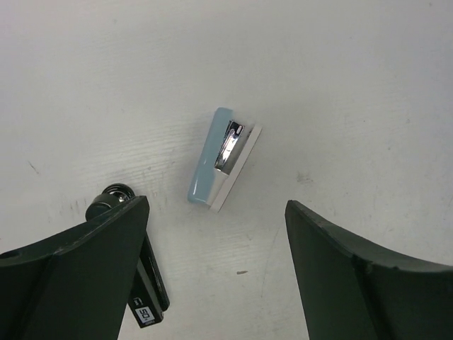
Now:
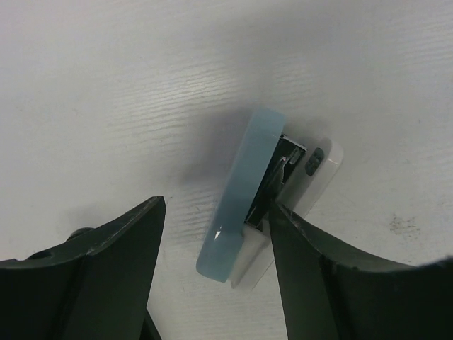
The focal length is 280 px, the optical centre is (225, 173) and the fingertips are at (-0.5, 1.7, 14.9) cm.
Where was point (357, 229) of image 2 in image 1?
[279, 180]
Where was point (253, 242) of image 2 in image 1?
[220, 177]
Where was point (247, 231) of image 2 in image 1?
[216, 171]
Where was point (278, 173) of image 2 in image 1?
[229, 139]
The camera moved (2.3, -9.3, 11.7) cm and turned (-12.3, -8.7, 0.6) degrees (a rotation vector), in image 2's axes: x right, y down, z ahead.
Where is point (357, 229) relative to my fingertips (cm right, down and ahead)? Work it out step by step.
Same point in image 1: (279, 180)
Lens distortion: small
Corrected for the turn = (279, 180) rotated by (12.3, 8.7, -0.6) degrees = (326, 117)
Parallax in y = 117 − 229 = -112 px
Pixels from centre = 117 − 173 = -56 px
Depth = (focal length × move down − pixels from centre × move ahead) / parallax = (280 × (-9.3) − (-56) × 11.7) / (-112) = (-2604 − (-655.2)) / (-112) = -1948.8 / (-112) = 17.4 cm
Right of the camera ≈ 8.3 cm
Down from the camera ≈ 3.5 cm
Offset = (right, down, depth) − fingertips = (8.3, 3.5, 17.4) − (-0.5, 1.7, 14.9) = (8.8, 1.8, 2.5) cm
Is that point where the fingertips would close? no
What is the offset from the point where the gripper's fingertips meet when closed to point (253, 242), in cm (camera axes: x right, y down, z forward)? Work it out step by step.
Same point in image 1: (220, 177)
Lens distortion: small
Corrected for the turn = (220, 177) rotated by (12.3, 8.7, -0.6) degrees = (263, 116)
Parallax in y = 116 − 242 = -126 px
Pixels from centre = 116 − 173 = -57 px
Depth = (focal length × move down − pixels from centre × move ahead) / parallax = (280 × (-9.3) − (-57) × 11.7) / (-126) = (-2604 − (-666.9)) / (-126) = -1937.1 / (-126) = 15.4 cm
Right of the camera = (x − centre x) × depth / focal length = (253 − 225) × 15.4 / 280 = 1.5 cm
Down from the camera = (y − centre y) × depth / focal length = (242 − 173) × 15.4 / 280 = 3.8 cm
Offset = (right, down, depth) − fingertips = (1.5, 3.8, 15.4) − (-0.5, 1.7, 14.9) = (2.0, 2.1, 0.5) cm
Is that point where the fingertips would close? maybe
